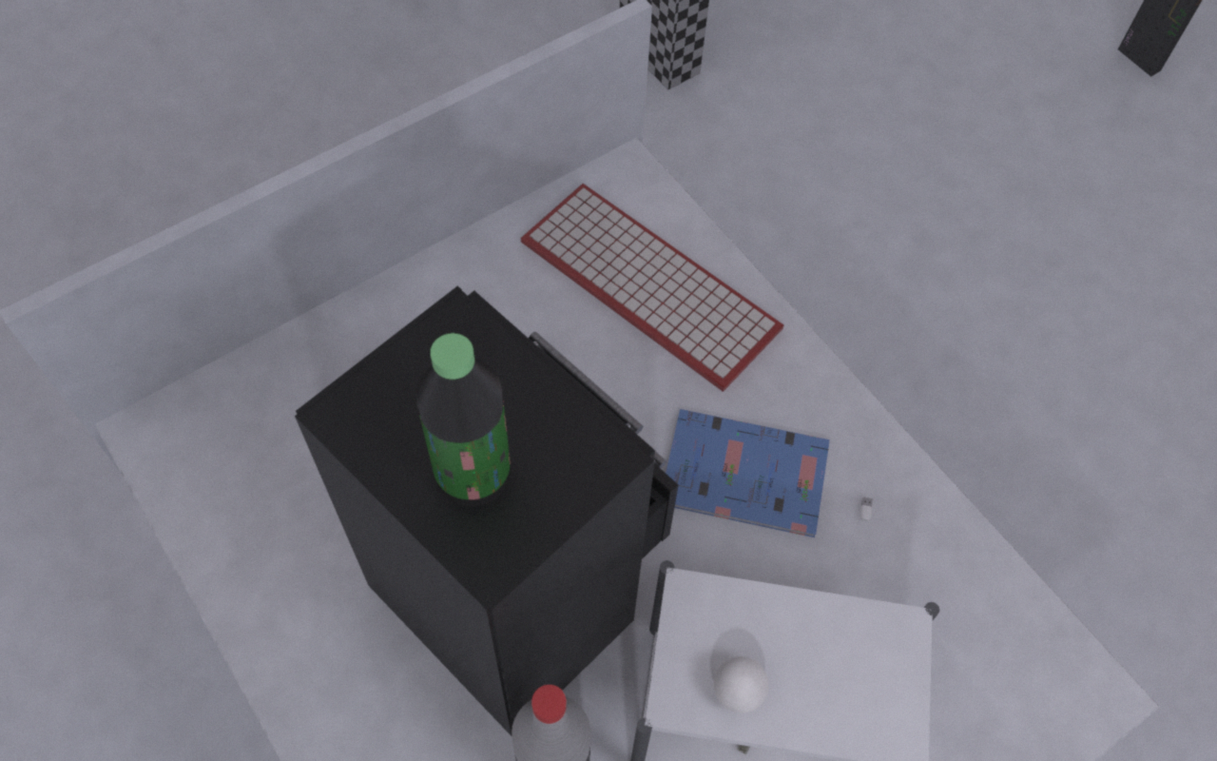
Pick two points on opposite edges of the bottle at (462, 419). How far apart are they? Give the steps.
True span ≈ 6.2 cm
Endpoints: (422, 425), (504, 414)
Span in pixels = √((504 - 422)² + (425 - 414)²) = 83 px
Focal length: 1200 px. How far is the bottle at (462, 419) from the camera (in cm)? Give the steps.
Depth = focal length × true span / span in pixels = 1200 × 6.2 / 83 = 89.6 cm
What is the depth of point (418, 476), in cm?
101.6
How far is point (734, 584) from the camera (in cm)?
121.1
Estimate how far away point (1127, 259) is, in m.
2.423
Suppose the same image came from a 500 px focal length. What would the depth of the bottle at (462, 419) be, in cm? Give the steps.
Depth = focal length × true span / span in pixels = 500 × 6.2 / 83 = 37.3 cm
